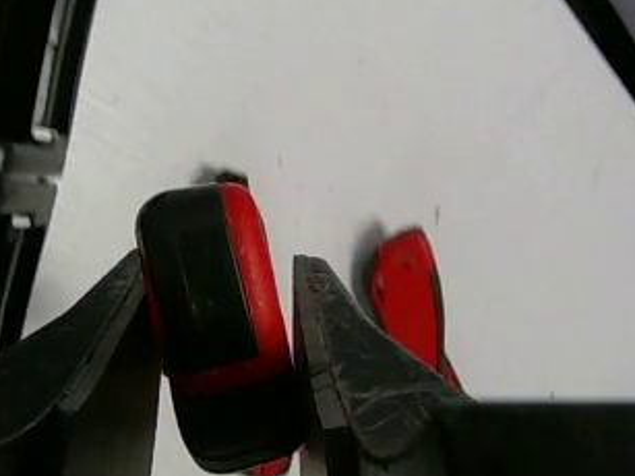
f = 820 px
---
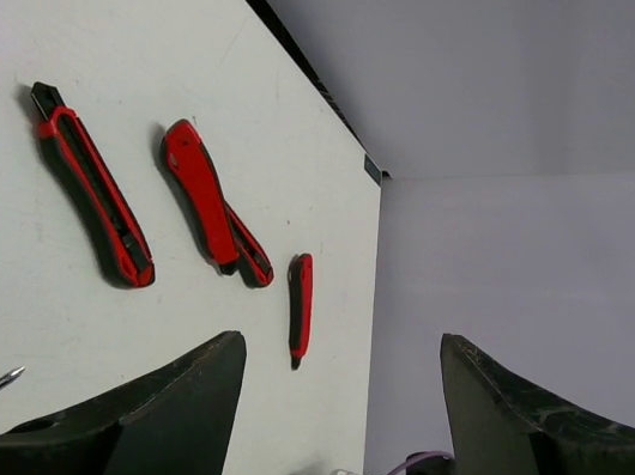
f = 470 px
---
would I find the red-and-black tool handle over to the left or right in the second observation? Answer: left
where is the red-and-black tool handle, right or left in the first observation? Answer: left
